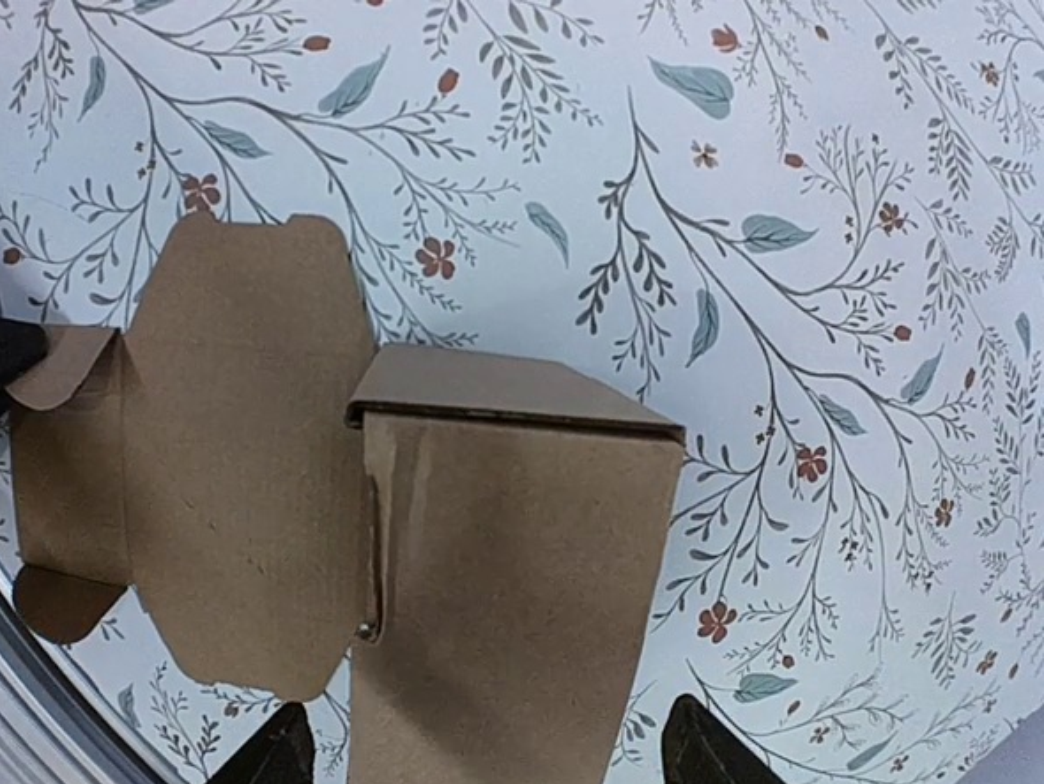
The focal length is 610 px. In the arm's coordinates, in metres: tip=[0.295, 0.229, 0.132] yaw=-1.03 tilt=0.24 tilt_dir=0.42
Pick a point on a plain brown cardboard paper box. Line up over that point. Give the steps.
Plain brown cardboard paper box: pixel (188, 469)
Going straight down, the gripper lands at: (484, 675)
Offset right in the picture ~ -0.106 m
Offset up in the picture ~ 0.016 m
Picture right, in the arm's axes = (cos(yaw), sin(yaw)) = (cos(-1.03), sin(-1.03)) = (0.515, -0.857)
Picture up, in the arm's axes = (-sin(yaw), cos(yaw)) = (0.857, 0.515)
Move = offset right * picture right + offset up * picture up = -0.106 * (0.515, -0.857) + 0.016 * (0.857, 0.515) = (-0.041, 0.099) m
Goal = tip + move = (0.295, 0.229) + (-0.041, 0.099) = (0.254, 0.328) m
Distance to move = sqrt((-0.041)**2 + 0.099**2) = 0.107 m
Lined up already (within 0.02 m)? 0.107 >= 0.02, so no
